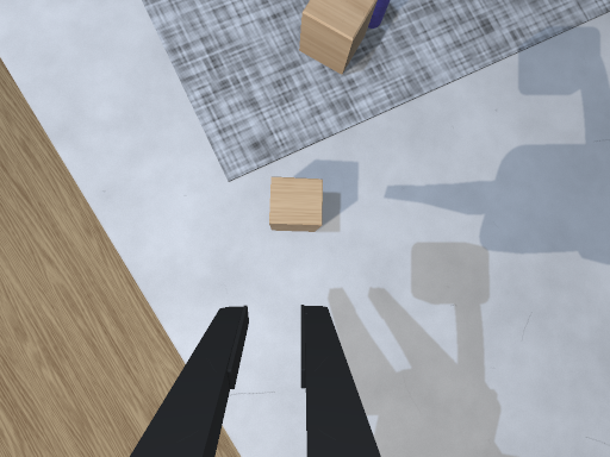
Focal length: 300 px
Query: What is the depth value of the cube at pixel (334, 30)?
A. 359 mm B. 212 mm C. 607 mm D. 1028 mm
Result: B
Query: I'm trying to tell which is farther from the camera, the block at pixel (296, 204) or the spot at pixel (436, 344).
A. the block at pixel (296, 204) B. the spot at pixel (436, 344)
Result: B
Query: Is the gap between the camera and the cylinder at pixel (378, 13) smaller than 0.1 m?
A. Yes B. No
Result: B
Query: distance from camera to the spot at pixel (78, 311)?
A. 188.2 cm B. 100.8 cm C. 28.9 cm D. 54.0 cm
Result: B
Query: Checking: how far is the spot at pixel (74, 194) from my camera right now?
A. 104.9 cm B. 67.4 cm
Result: A
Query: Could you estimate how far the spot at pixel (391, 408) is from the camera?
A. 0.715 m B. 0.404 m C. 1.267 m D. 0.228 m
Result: D
